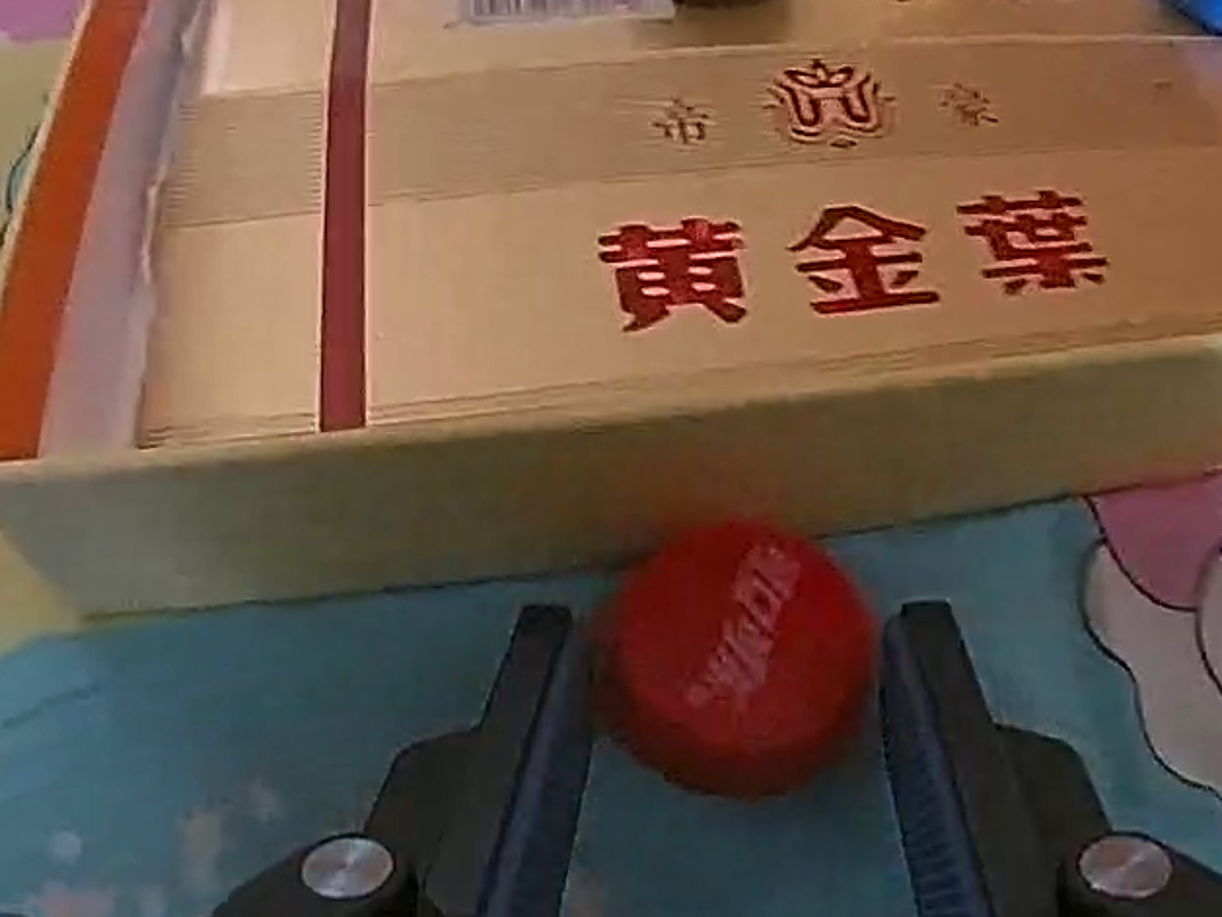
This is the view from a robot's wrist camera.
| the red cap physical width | 30 mm |
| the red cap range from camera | 123 mm |
